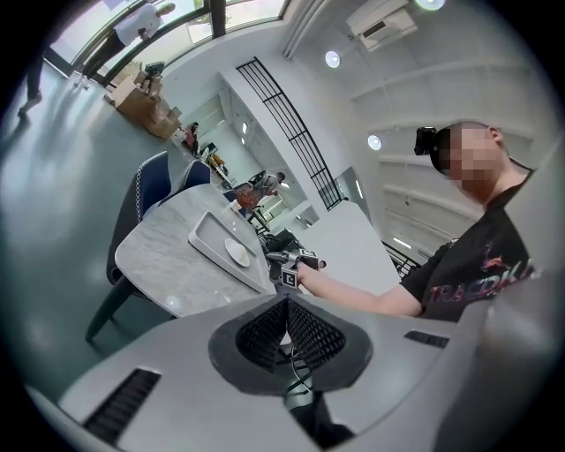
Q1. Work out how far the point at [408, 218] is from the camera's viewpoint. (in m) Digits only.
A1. 4.57

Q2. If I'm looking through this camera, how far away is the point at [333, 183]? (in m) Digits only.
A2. 4.79

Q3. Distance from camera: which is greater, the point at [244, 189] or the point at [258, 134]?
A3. point at [258, 134]

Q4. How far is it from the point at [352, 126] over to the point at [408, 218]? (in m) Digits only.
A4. 4.44

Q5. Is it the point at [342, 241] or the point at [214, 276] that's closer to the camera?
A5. point at [214, 276]

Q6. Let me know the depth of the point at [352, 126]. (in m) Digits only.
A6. 3.86

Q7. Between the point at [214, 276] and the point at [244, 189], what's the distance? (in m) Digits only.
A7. 0.87

